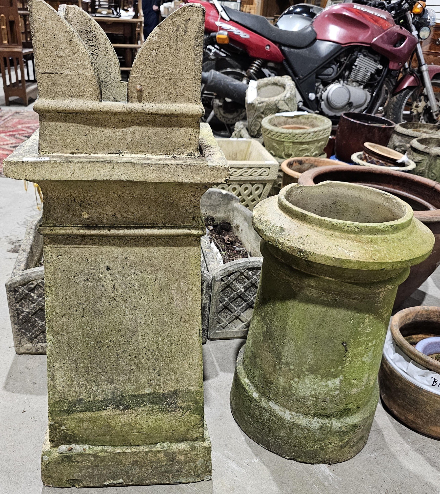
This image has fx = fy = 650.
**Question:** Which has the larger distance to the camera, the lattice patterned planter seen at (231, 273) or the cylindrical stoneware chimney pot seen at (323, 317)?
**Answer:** The lattice patterned planter

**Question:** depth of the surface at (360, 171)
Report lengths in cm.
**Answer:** 202.1 cm

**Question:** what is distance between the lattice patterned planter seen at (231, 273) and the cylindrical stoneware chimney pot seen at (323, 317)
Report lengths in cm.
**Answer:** 40.1 cm

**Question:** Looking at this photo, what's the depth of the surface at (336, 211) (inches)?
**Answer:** 67.6 in

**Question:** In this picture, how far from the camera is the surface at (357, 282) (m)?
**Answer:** 1.523 m

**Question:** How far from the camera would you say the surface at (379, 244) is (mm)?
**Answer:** 1504 mm

